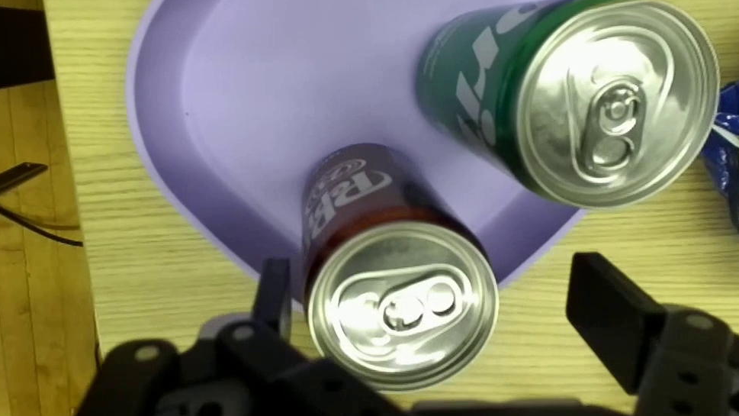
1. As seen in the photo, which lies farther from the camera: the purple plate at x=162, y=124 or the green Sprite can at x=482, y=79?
the purple plate
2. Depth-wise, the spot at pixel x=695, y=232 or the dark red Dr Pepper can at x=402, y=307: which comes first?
the dark red Dr Pepper can at x=402, y=307
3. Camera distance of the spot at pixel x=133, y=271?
10.0 in
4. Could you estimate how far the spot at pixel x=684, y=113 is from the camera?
5.9 in
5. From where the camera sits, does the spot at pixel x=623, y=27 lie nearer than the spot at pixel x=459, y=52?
yes
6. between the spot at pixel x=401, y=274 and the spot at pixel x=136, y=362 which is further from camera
the spot at pixel x=401, y=274
